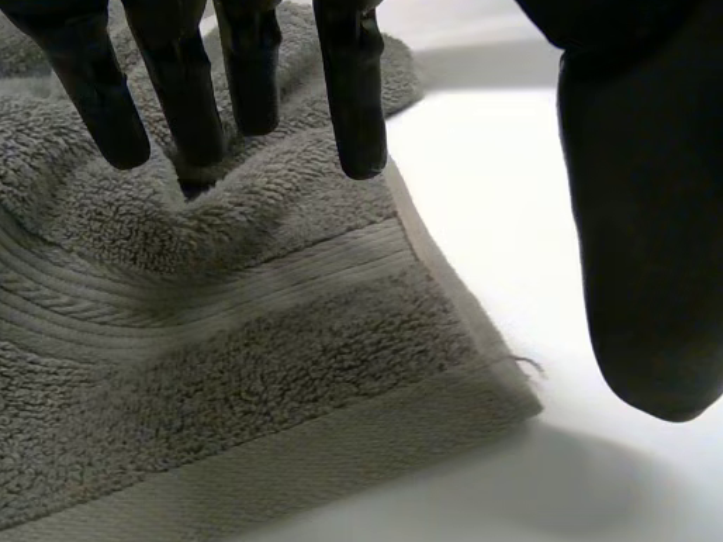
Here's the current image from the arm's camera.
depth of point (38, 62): 12.9 inches.
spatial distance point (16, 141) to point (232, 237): 2.8 inches.
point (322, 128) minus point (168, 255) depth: 1.8 inches.
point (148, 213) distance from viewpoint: 7.3 inches.
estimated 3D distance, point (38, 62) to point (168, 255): 8.7 inches.
